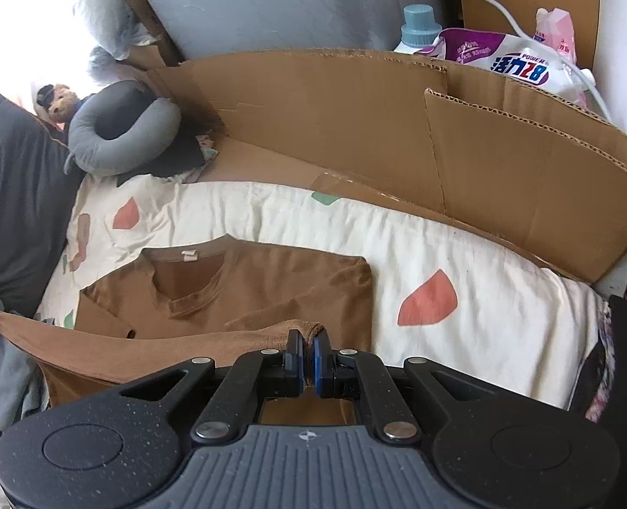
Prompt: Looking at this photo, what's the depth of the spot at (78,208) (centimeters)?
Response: Approximately 62.4 centimeters.

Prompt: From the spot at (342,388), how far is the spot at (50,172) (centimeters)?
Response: 84.0 centimeters

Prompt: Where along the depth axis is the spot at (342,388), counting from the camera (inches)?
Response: Roughly 3.6 inches from the viewpoint.

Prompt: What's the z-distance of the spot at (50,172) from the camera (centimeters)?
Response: It's roughly 55.9 centimeters from the lens.

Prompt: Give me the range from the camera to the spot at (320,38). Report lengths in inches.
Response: Roughly 14.7 inches.

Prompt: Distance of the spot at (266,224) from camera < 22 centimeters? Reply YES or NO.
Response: NO

